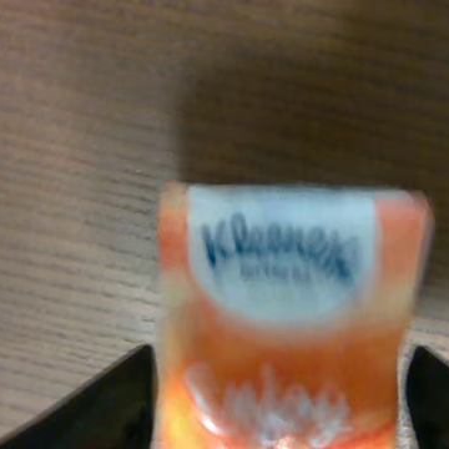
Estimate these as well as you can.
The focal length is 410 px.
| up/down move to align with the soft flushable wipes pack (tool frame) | Up by 1.4 inches |
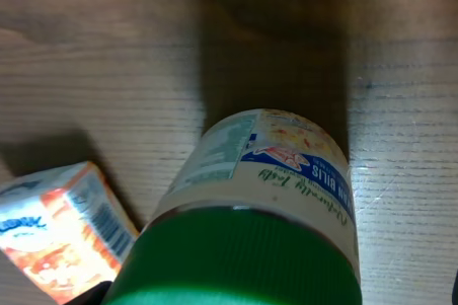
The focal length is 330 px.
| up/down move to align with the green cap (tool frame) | Up by 1.1 inches |
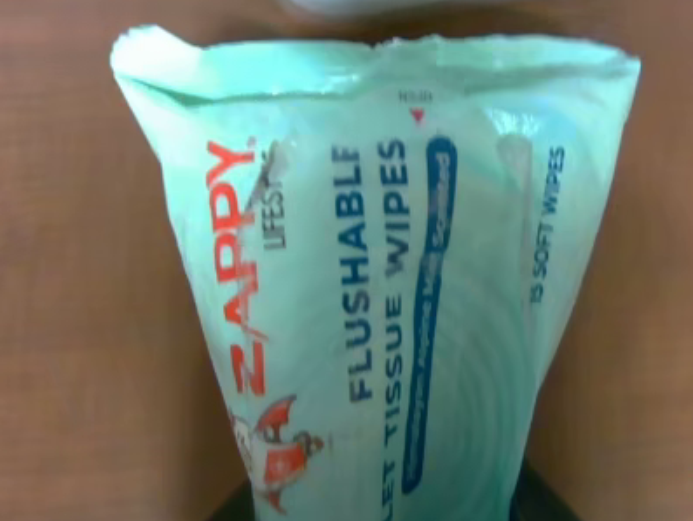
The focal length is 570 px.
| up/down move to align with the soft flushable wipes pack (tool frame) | Up by 2.0 inches |
